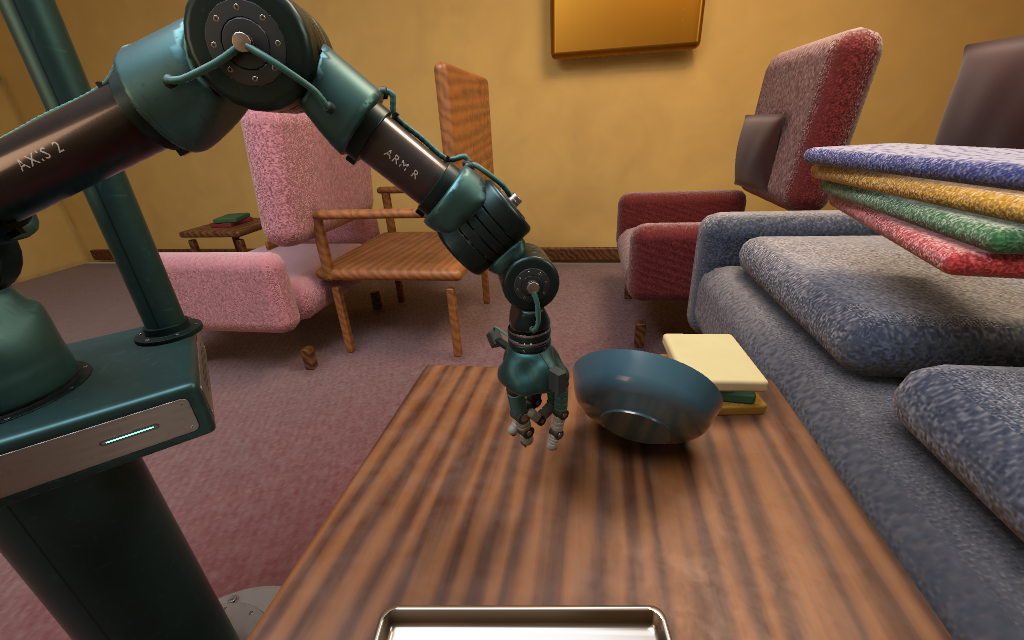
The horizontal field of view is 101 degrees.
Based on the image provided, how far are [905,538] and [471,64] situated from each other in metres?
3.36

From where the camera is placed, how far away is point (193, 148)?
1.426ft

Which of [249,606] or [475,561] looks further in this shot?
[249,606]

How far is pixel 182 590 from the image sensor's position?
0.71 metres

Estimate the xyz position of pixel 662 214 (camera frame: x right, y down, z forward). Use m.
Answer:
(0.910, -0.638, 2.576)

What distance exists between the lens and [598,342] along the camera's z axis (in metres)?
2.27

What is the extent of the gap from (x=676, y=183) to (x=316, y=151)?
8.064 feet

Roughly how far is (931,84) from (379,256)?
11.689 ft

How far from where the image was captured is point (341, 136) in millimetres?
428

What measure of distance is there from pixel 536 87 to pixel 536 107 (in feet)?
0.42

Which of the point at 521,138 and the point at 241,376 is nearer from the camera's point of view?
the point at 241,376

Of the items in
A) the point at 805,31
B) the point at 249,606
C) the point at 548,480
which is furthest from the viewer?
the point at 805,31

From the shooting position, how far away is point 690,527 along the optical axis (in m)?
0.64

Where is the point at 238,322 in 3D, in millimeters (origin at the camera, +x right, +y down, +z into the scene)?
(-1238, 11, 1929)

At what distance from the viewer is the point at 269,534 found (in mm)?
1278

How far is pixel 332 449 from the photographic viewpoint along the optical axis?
1606 mm

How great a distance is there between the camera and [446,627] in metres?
0.52

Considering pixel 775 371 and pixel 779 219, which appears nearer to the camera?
pixel 775 371

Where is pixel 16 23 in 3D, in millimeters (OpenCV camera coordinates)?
(-567, -339, 488)

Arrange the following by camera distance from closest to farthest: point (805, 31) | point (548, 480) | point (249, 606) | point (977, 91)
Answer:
point (548, 480)
point (249, 606)
point (977, 91)
point (805, 31)

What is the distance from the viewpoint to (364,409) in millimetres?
1826

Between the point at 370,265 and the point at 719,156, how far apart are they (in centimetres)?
254.2

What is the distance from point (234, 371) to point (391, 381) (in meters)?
0.86
